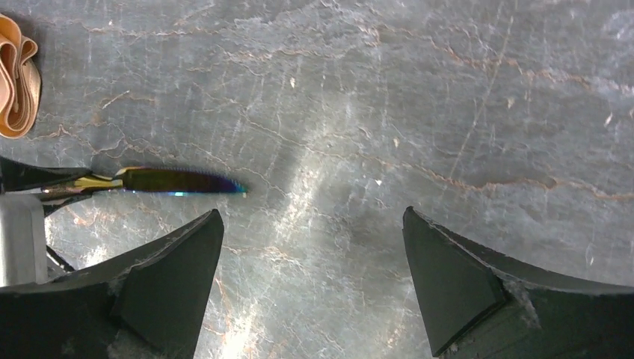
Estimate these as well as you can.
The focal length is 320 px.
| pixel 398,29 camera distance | 17.3 cm |
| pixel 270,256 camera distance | 21.2 cm |
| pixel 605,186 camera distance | 14.5 cm |
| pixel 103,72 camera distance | 25.8 cm |
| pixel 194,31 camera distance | 22.3 cm |
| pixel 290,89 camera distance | 19.9 cm |
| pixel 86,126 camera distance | 27.0 cm |
